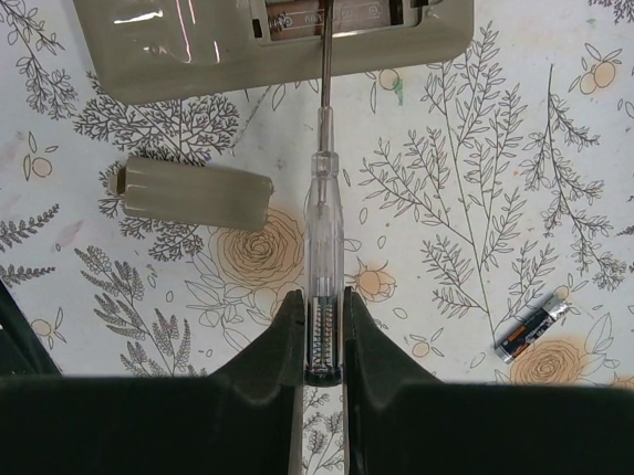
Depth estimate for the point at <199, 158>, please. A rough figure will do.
approx. 17 centimeters
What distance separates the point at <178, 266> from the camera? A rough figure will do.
approx. 19 centimeters
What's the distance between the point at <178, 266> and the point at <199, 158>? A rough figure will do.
approx. 5 centimeters
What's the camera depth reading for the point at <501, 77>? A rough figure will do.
approx. 18 centimeters
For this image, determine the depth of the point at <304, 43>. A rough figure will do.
approx. 15 centimeters
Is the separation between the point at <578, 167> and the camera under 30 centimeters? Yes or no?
yes
